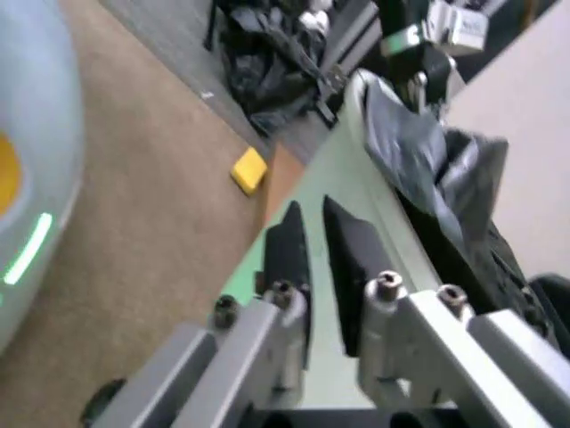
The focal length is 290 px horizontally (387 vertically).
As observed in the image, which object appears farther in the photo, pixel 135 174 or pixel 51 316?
pixel 135 174

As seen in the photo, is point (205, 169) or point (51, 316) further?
point (205, 169)

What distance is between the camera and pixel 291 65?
3.011 ft

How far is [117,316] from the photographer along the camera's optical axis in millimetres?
419

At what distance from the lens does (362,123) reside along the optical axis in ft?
0.665

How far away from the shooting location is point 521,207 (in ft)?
1.684

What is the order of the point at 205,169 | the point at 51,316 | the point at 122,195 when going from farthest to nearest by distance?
the point at 205,169
the point at 122,195
the point at 51,316

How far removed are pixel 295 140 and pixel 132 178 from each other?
66.0 cm

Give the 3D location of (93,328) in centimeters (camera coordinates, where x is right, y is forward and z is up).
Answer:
(-25.8, 39.2, -11.7)

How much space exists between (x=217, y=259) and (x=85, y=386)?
0.284 m

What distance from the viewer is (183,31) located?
862 millimetres

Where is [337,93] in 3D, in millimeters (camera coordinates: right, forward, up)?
(245, 1265, 400)

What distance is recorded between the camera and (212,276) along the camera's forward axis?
573 mm

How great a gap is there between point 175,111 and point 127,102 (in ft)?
0.369

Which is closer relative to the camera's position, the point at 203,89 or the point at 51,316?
the point at 51,316

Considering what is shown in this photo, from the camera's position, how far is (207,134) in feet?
2.448

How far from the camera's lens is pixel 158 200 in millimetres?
556

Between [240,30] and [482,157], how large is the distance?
79.3cm

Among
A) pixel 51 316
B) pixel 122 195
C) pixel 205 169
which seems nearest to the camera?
pixel 51 316

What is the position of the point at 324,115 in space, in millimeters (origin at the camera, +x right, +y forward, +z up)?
(196, 1333, 344)

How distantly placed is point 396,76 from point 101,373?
0.446 metres

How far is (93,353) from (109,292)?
0.070m

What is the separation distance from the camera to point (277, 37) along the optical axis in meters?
0.865
